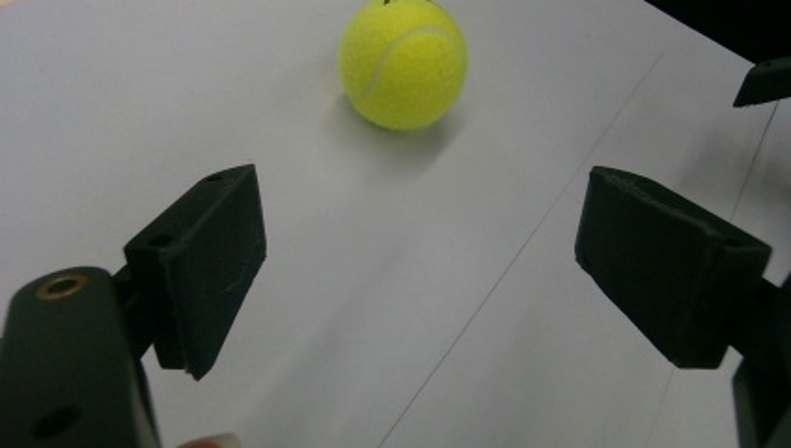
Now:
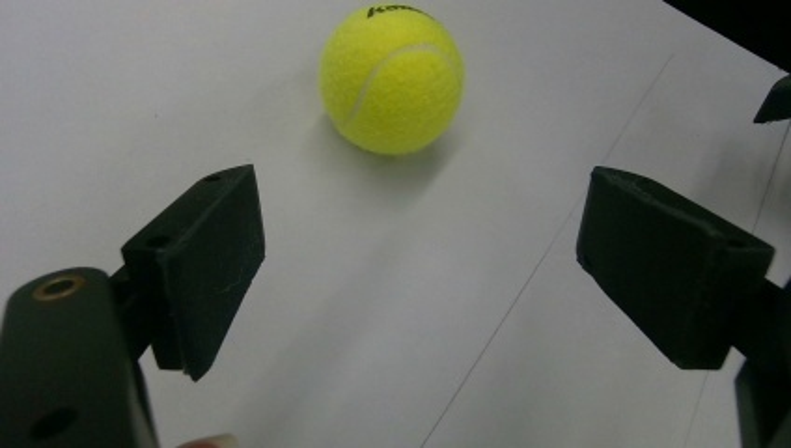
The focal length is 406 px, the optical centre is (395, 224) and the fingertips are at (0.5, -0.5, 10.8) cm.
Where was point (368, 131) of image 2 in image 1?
[382, 105]
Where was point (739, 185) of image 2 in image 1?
[722, 172]
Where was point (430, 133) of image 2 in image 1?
[437, 108]
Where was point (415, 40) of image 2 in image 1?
[425, 23]
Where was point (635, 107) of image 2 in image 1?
[625, 98]
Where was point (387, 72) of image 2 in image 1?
[401, 51]
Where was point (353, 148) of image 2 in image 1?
[367, 124]
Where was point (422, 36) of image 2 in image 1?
[431, 20]
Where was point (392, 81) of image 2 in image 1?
[405, 58]
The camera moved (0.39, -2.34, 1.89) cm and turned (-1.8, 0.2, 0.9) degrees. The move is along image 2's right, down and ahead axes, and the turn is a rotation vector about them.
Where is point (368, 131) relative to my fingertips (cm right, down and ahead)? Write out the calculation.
In image 1: (382, 105)
Lens distortion: small
Corrected for the turn = (382, 105) rotated by (1.8, -0.2, -0.9) degrees = (378, 91)
Disparity in y = 91 - 131 = -40 px
Pixels from centre = 91 - 224 = -133 px
Depth = (focal length * move down - pixels from centre * move ahead) / disparity = (406 * (-2.34) - (-133) * 1.89) / (-40) = (-950.04 - (-251.37)) / (-40) = -698.67 / (-40) = 17.5 cm
Right of the camera = (x - centre x) * depth / focal length = (368 - 395) * 17.5 / 406 = -1.2 cm
Down from the camera = (y - centre y) * depth / focal length = (131 - 224) * 17.5 / 406 = -4.0 cm
Offset = (right, down, depth) - fingertips = (-1.2, -4.0, 17.5) - (0.5, -0.5, 10.8) = (-1.7, -3.5, 6.7) cm
If I closed now, would that point be between the fingertips? no
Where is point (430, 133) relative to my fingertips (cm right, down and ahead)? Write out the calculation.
In image 1: (437, 108)
Lens distortion: small
Corrected for the turn = (437, 108) rotated by (1.8, -0.2, -0.9) degrees = (434, 93)
Disparity in y = 93 - 133 = -40 px
Pixels from centre = 93 - 224 = -131 px
Depth = (focal length * move down - pixels from centre * move ahead) / disparity = (406 * (-2.34) - (-131) * 1.89) / (-40) = (-950.04 - (-247.59)) / (-40) = -702.45 / (-40) = 17.6 cm
Right of the camera = (x - centre x) * depth / focal length = (430 - 395) * 17.6 / 406 = 1.5 cm
Down from the camera = (y - centre y) * depth / focal length = (133 - 224) * 17.6 / 406 = -3.9 cm
Offset = (right, down, depth) - fingertips = (1.5, -3.9, 17.6) - (0.5, -0.5, 10.8) = (1.0, -3.4, 6.8) cm
If I closed now, would that point be between the fingertips? no
